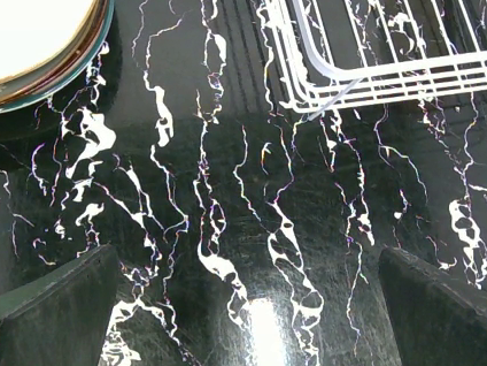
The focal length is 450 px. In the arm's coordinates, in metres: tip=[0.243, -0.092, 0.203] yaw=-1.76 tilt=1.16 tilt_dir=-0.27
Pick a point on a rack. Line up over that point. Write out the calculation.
Rack: at (392, 10)
Going straight down, the gripper lands at: (205, 297)
Error right in the image ≈ 0.168 m
Error up in the image ≈ 0.276 m
Image right, in the arm's axes = (cos(yaw), sin(yaw)) = (cos(-1.76), sin(-1.76)) = (-0.188, -0.982)
Image up, in the arm's axes = (-sin(yaw), cos(yaw)) = (0.982, -0.188)
Move = error right * image right + error up * image up = 0.168 * (-0.188, -0.982) + 0.276 * (0.982, -0.188) = (0.239, -0.217) m
Target = tip + move = (0.243, -0.092) + (0.239, -0.217) = (0.482, -0.309) m
Distance to move = sqrt(0.239^2 + (-0.217)^2) = 0.323 m
Lined up before moving (within 0.02 m)? 0.323 >= 0.02, so no
